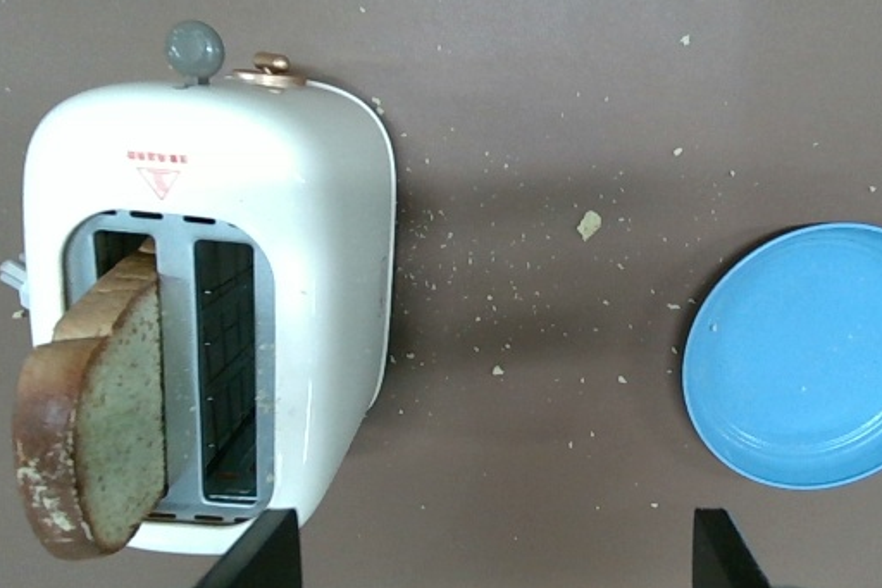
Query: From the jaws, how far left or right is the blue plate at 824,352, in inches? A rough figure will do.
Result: Looks like 8in right.
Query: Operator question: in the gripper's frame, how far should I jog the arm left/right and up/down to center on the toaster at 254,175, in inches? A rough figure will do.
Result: You'd move 4in left and 4in up.
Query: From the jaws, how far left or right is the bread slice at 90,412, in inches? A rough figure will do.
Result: Looks like 6in left.
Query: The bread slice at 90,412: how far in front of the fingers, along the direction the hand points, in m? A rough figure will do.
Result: That'd be 0.08m.
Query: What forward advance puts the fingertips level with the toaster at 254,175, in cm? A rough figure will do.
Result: Something like 12cm.
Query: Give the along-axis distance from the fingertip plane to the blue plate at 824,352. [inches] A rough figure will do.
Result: Roughly 12in ahead of the tips.
